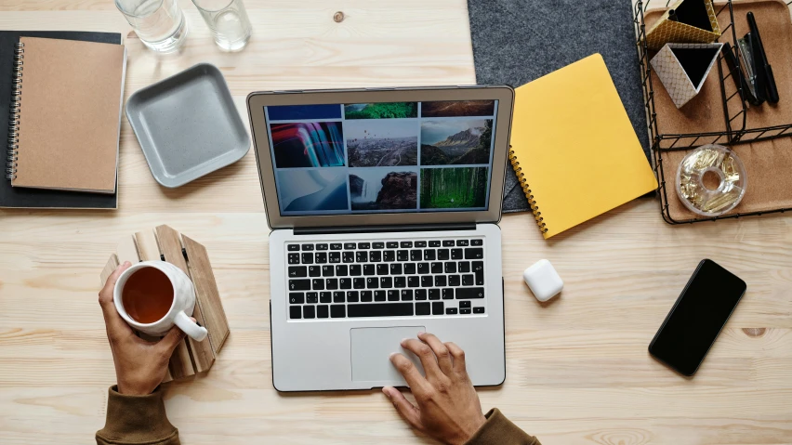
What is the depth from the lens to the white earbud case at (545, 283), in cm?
84.2
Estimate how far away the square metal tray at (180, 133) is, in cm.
88.7
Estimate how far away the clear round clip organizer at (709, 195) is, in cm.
87.5
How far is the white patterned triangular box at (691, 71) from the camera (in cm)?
86.1
